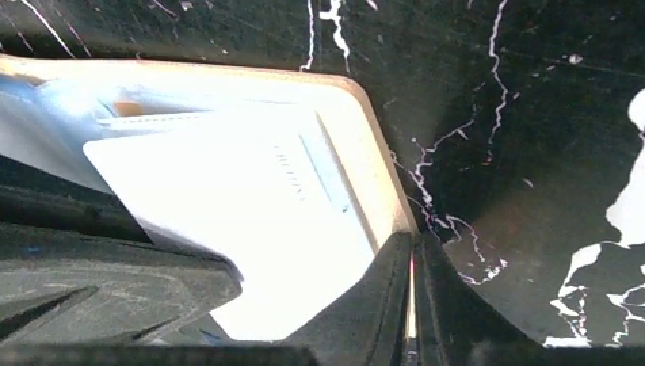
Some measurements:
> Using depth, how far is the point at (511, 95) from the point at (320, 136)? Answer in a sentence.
Going straight from the point at (511, 95) to the point at (320, 136) covers 1.7 inches.
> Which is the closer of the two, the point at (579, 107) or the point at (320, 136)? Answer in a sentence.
Of the point at (579, 107) and the point at (320, 136), the one in front from the camera's view is the point at (579, 107).
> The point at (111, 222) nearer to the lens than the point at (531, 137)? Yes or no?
no
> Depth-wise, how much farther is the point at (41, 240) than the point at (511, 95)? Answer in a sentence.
Along the optical axis, the point at (41, 240) is offset behind the point at (511, 95) by 2.1 inches.
